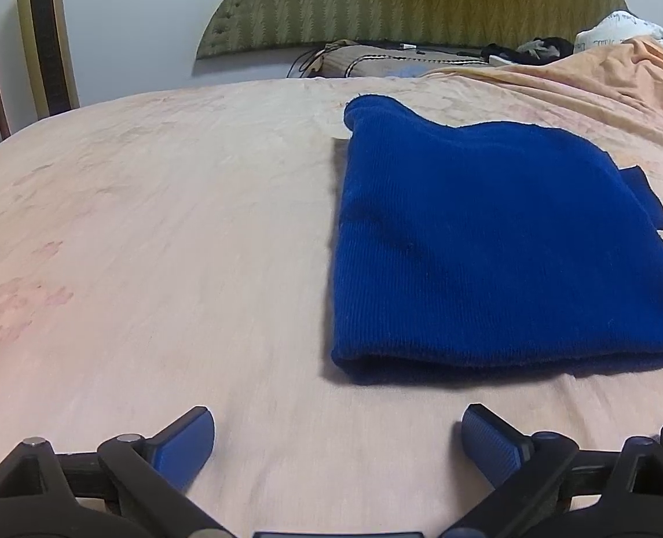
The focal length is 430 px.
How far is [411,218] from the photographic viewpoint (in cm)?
21.0

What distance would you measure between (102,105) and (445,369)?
71.7 cm

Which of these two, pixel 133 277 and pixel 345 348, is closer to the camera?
pixel 345 348

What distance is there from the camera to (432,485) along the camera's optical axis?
0.426 feet

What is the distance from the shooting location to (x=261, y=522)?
4.68 inches

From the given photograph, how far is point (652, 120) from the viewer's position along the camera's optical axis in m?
0.474

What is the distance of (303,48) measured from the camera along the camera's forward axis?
4.440 ft

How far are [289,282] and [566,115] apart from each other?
19.49 inches

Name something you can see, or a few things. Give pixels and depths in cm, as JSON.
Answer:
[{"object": "pink flower-print bedsheet", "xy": [122, 247], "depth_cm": 25.5}, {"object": "gold tower fan", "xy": [44, 22], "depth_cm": 86.8}, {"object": "blue sweater", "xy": [495, 247], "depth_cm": 19.6}]

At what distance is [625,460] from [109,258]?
0.889 feet

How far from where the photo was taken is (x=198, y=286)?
0.220 meters

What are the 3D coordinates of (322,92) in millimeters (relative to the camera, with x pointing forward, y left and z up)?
(569, 13, 246)

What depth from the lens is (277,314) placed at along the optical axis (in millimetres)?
201

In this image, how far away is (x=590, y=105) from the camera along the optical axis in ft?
1.667

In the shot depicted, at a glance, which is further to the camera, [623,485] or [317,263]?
[317,263]

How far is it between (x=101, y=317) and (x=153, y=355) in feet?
0.154

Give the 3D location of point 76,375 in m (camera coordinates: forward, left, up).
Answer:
(0.168, 0.116, -0.045)

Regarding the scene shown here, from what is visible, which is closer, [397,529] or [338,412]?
[397,529]
